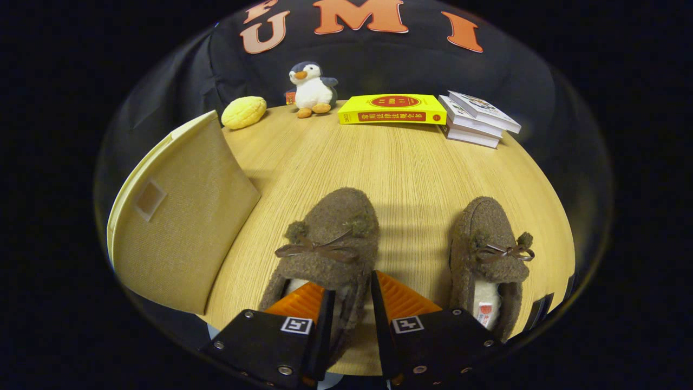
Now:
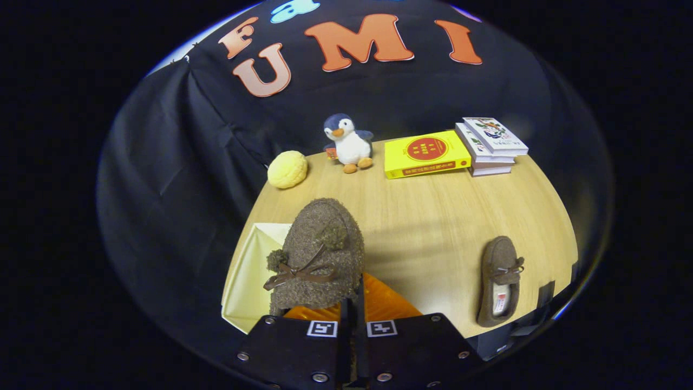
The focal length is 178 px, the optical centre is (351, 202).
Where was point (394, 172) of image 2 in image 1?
[348, 115]
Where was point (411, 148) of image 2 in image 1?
[377, 99]
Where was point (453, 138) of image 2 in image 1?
[430, 99]
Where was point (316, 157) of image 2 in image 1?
[281, 108]
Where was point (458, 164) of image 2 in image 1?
[429, 118]
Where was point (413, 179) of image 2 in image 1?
[371, 127]
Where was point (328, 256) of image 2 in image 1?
moved
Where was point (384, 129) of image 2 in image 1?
[359, 88]
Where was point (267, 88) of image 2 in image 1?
[260, 46]
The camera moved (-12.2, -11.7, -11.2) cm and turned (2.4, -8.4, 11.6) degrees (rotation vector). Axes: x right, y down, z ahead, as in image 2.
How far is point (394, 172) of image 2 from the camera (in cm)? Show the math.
Same point in image 1: (348, 115)
Lens distortion: too large to triangulate
Depth by eye: about 50.2 cm
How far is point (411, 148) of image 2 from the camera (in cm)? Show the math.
Same point in image 1: (377, 99)
Lens distortion: too large to triangulate
Depth by eye: about 52.8 cm
